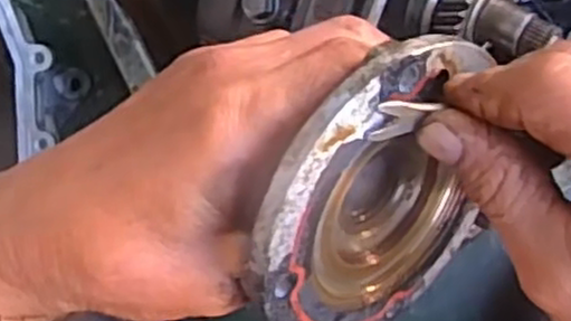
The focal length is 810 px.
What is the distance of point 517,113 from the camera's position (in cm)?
21.2

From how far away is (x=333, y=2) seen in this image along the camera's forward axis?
1.809 feet

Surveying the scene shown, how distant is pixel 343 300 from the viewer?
271 mm

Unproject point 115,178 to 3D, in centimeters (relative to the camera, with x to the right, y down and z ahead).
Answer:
(-4.9, 0.5, 24.4)

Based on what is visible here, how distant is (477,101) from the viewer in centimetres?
22.7

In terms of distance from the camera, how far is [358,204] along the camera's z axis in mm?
285

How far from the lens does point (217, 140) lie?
0.23 meters

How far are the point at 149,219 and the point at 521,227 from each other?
107mm

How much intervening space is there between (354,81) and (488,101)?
3.8cm

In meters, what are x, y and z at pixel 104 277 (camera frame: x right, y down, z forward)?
(-0.053, 0.035, 0.246)

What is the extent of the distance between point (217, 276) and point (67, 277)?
1.71 inches

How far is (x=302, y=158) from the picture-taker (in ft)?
0.73

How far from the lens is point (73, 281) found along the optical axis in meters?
0.25

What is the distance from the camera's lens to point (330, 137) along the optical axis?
0.23m

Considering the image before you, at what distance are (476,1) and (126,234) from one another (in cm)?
36.1

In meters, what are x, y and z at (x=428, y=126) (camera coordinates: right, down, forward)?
(0.042, -0.010, 0.234)
